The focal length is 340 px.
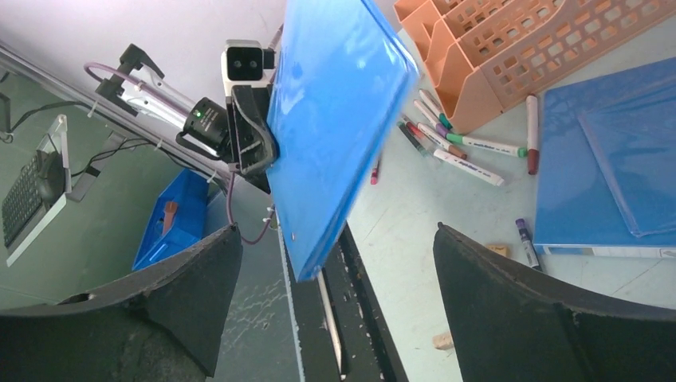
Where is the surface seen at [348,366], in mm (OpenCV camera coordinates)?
(10, 228, 444)

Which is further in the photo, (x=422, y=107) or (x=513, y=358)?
(x=422, y=107)

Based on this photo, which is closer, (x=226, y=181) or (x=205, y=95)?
(x=205, y=95)

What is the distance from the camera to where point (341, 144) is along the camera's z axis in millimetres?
211

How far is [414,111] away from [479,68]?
0.616 feet

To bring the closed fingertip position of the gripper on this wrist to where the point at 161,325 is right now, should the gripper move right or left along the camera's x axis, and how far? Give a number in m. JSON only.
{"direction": "left", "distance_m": 0.041}

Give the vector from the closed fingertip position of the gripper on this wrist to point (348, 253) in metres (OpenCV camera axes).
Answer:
(0.014, 0.083, 0.403)

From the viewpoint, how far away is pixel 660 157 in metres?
0.32

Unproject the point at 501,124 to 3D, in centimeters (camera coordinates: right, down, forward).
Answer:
(22.1, -9.2, 47.3)

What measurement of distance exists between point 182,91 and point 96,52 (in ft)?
0.59

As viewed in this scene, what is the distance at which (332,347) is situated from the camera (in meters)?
0.47

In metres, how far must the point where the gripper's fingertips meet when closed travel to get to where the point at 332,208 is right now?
0.08

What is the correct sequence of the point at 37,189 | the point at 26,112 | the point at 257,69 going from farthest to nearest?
1. the point at 26,112
2. the point at 37,189
3. the point at 257,69

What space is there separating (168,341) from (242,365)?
570 millimetres

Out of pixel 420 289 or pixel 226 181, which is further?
pixel 226 181

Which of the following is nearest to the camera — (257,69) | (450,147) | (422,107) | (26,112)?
(257,69)

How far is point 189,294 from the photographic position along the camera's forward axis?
96mm

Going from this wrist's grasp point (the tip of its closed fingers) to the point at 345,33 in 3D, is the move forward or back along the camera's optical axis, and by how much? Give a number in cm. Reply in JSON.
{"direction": "forward", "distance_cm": 4.2}

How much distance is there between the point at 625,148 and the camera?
0.34 m

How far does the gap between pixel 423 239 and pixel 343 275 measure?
143 mm

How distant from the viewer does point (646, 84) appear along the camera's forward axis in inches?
14.42

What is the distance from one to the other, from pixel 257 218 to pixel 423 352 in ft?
1.67

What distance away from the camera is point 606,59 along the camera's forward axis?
1.368 ft

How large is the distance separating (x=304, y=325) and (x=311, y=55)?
0.42m

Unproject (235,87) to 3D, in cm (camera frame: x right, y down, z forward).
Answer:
(-11.7, -11.5, 37.9)

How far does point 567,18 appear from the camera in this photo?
1.270 feet

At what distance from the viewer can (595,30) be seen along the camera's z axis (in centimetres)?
40.0
